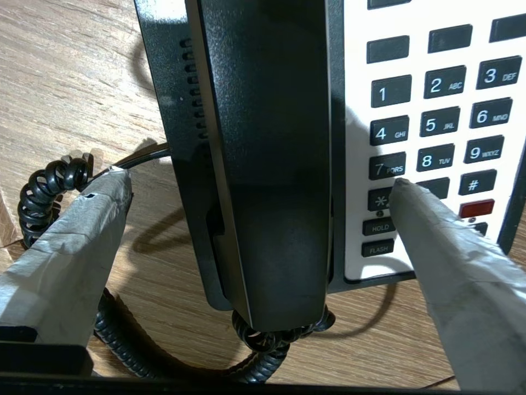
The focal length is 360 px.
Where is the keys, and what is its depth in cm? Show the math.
Pixel: (440, 120)
Opposite edges: (420, 125), (458, 118)
Apparent size = sqrt((458 - 420)**2 + (125 - 118)**2) = 39 px
True size ~ 1.5 cm
Depth = focal length * true size / apparent size = 360 * 1.5 / 39 = 13.8 cm
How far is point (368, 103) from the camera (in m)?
0.133
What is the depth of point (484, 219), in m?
0.156
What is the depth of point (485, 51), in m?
0.127
